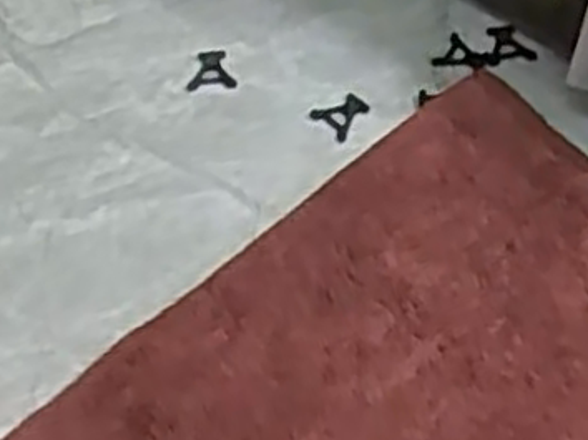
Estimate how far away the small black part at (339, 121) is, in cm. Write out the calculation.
Opposite edges: (366, 102), (335, 139)
Physical size: about 2.0 cm
Apparent size = sqrt((366 - 335)^2 + (139 - 102)^2) = 48 px
Focal length: about 1170 px
Distance from the camera = focal length * physical size / apparent size = 1170 * 2.0 / 48 = 48.8 cm
